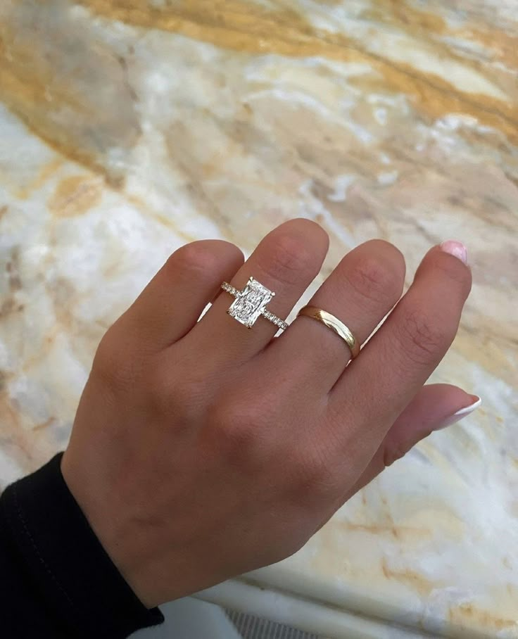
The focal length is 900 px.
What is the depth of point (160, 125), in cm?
30.4
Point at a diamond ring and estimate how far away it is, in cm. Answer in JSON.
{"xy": [252, 304], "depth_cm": 21.9}
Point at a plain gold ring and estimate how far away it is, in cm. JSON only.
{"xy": [333, 326], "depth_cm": 21.9}
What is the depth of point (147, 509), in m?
0.221
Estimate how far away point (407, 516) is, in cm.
24.1
